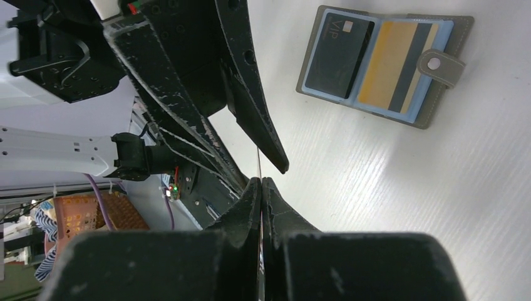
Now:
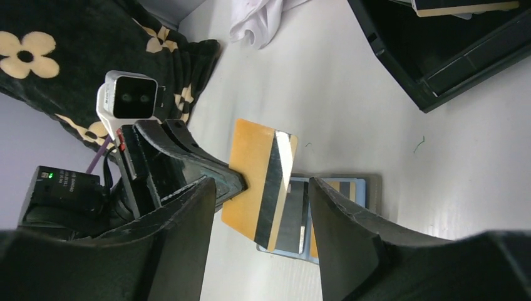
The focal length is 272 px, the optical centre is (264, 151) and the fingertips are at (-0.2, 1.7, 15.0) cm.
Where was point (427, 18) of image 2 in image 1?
out of view
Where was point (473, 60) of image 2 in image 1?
out of view
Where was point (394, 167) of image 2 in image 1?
[493, 11]
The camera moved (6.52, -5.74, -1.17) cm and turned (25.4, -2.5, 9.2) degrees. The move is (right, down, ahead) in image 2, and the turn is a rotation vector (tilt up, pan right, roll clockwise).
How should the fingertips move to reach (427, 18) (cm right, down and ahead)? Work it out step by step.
In image 1: out of view, so can't triangulate
Depth by eye ≈ 24.9 cm
Right of the camera ≈ 15.2 cm
Down from the camera ≈ -12.3 cm
From the fingertips = (right, down, depth) − fingertips = (15.2, -12.3, 24.9) − (-0.2, 1.7, 15.0) = (15.4, -14.0, 9.9) cm
Between the fingers? no
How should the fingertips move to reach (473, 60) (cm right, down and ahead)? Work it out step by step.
In image 1: out of view, so can't triangulate
Depth by eye ≈ 19.5 cm
Right of the camera ≈ 15.2 cm
Down from the camera ≈ -6.6 cm
From the fingertips = (right, down, depth) − fingertips = (15.2, -6.6, 19.5) − (-0.2, 1.7, 15.0) = (15.4, -8.3, 4.5) cm
Between the fingers? no
